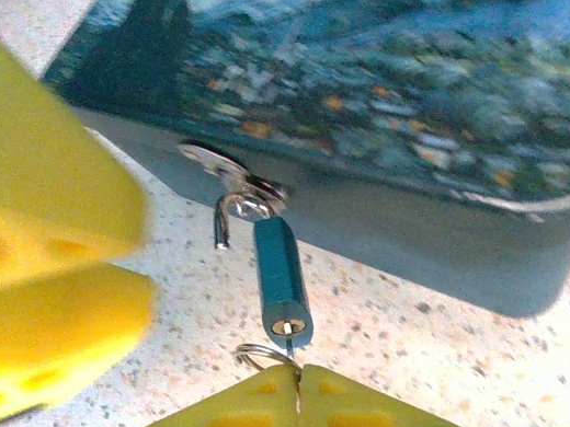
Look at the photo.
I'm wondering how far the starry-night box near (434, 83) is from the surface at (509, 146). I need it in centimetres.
The direct distance between the surface at (509, 146) and the starry-night box near (434, 83) works out to 2.0 centimeters.
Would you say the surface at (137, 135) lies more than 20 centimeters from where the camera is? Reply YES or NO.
NO.
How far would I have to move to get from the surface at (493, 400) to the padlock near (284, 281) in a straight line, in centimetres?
The real-world distance between the surface at (493, 400) and the padlock near (284, 281) is approximately 7.3 centimeters.
